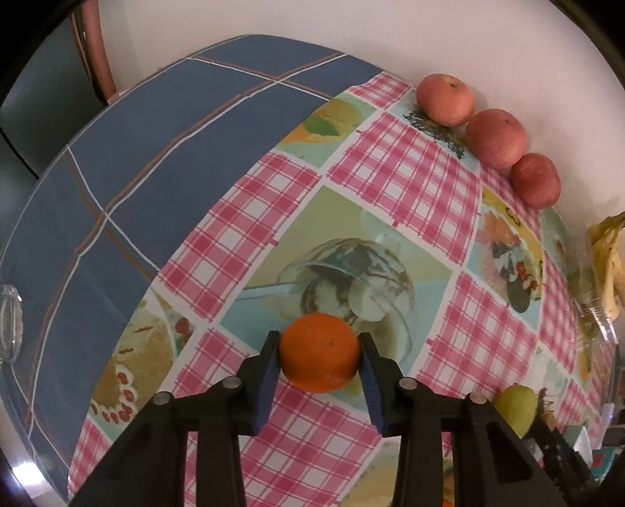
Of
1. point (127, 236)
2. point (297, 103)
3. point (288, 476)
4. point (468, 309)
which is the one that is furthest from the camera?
point (297, 103)

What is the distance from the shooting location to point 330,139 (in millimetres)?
173

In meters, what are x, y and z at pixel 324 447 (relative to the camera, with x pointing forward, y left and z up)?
(0.112, -0.004, -0.100)

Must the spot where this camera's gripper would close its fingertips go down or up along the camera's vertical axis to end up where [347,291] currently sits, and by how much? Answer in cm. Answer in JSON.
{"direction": "up", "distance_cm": 2.5}

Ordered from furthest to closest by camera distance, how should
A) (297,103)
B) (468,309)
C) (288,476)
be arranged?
1. (297,103)
2. (468,309)
3. (288,476)

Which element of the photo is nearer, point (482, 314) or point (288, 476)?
point (288, 476)

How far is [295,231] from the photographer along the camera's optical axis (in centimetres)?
14.7

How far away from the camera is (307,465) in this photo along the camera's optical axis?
0.11m

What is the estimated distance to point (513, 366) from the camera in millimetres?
141

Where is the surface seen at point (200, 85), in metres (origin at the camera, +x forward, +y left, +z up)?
(0.186, 0.134, 0.217)

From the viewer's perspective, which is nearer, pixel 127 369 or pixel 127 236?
pixel 127 369

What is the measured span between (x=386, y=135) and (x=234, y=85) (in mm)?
172

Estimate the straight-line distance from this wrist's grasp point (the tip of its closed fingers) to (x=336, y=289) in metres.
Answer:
0.03

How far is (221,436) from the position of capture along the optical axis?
0.05 m

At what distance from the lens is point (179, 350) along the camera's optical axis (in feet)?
0.38

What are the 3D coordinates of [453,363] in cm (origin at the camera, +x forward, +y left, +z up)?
(13.7, -9.3, -6.1)

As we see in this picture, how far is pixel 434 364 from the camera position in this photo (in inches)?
5.31

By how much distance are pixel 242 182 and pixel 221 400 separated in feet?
0.46

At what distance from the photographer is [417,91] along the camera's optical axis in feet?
0.66

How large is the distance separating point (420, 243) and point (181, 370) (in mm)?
174

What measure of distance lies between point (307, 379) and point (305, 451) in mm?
57

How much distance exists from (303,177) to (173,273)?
10.8cm

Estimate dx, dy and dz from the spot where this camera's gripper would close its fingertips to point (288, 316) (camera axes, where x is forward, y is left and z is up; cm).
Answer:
(0.1, 1.6, 1.2)

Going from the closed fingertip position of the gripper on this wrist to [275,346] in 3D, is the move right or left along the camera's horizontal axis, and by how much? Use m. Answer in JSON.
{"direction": "left", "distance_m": 0.018}

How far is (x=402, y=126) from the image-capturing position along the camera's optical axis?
19.4 cm

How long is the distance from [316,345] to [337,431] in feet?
0.21
